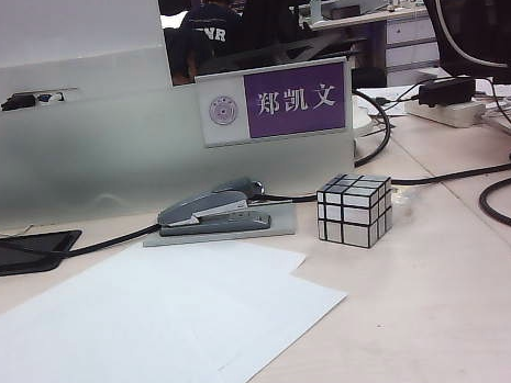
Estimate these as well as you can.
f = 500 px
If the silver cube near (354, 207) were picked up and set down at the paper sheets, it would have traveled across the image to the left.
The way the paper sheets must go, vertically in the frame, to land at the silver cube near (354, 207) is up.
